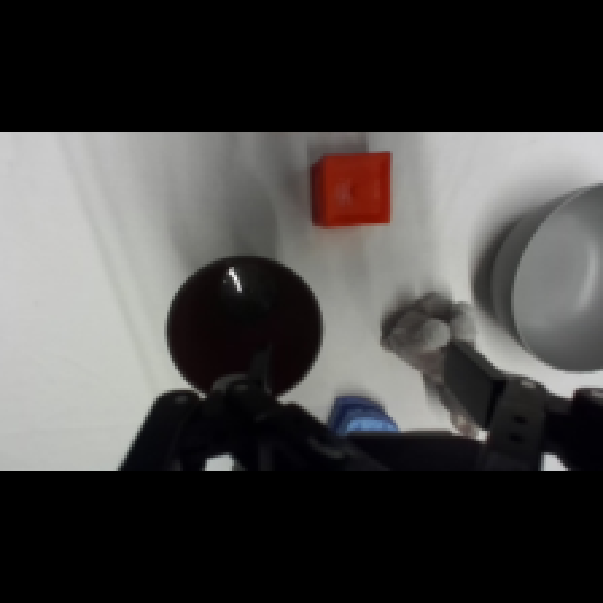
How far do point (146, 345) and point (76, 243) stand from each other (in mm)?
110

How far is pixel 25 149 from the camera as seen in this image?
0.27 m

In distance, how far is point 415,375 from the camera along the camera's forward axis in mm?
358

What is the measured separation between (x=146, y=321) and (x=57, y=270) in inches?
3.44

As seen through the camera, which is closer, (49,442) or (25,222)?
(25,222)

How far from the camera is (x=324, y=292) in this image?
0.33 metres

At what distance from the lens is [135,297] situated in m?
0.30

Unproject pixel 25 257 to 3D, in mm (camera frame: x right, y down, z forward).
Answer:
(-243, -39, 287)

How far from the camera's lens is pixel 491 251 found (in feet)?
1.10

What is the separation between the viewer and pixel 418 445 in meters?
0.09

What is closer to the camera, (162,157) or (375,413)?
(162,157)

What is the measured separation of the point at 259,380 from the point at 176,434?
0.126ft

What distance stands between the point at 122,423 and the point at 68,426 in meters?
0.05

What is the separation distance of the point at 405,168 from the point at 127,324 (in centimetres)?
30.2

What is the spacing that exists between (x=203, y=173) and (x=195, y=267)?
85 millimetres

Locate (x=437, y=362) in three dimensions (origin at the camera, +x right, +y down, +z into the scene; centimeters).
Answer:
(12.6, 5.6, 30.2)

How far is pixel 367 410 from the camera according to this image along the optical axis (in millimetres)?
332

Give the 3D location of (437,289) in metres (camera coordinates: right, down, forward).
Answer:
(0.142, -0.013, 0.339)

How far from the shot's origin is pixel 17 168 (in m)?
0.27

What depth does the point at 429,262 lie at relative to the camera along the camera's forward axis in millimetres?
332
